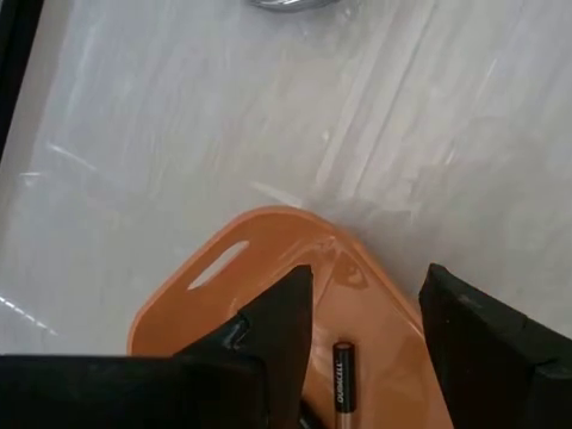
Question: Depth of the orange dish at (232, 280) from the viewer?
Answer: 17.9 centimetres

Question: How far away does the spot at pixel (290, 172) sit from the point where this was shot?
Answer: 18.8 centimetres

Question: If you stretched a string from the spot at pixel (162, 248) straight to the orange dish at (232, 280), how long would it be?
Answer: 6.1 centimetres

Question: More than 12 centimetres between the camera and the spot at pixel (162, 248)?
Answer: Yes

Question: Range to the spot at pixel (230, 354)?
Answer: 6.0 centimetres

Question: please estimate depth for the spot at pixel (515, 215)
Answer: 15.1 centimetres

